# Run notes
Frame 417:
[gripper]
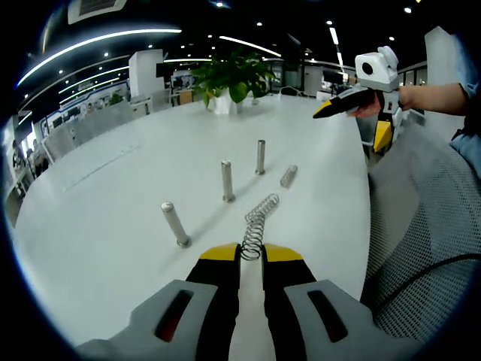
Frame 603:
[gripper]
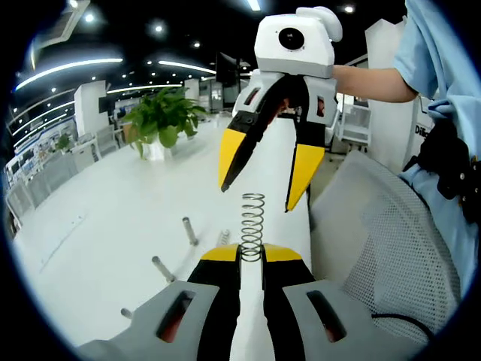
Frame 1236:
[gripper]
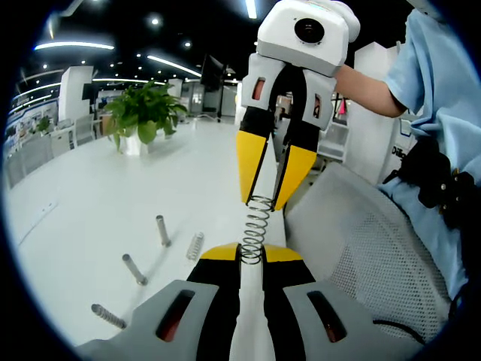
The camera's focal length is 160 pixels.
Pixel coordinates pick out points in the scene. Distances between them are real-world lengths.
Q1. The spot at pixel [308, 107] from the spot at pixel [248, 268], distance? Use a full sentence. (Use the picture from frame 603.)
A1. The actual distance between the spot at pixel [308, 107] and the spot at pixel [248, 268] is close to 22.0 centimetres.

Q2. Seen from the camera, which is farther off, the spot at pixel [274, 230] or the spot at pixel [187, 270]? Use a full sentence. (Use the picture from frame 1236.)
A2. In terms of distance to the camera, between the spot at pixel [274, 230] and the spot at pixel [187, 270] the larger belongs to the spot at pixel [274, 230].

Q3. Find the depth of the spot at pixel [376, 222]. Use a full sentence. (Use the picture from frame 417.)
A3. Measured from the camera, the spot at pixel [376, 222] is 18.2 centimetres away.

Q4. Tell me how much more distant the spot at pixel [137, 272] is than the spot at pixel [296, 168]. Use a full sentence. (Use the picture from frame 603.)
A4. Compared with the spot at pixel [296, 168], the spot at pixel [137, 272] is farther from the lens by 7.3 centimetres.

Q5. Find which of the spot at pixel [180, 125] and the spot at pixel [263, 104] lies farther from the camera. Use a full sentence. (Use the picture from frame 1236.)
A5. Of the spot at pixel [180, 125] and the spot at pixel [263, 104], the more remote from the camera is the spot at pixel [180, 125].

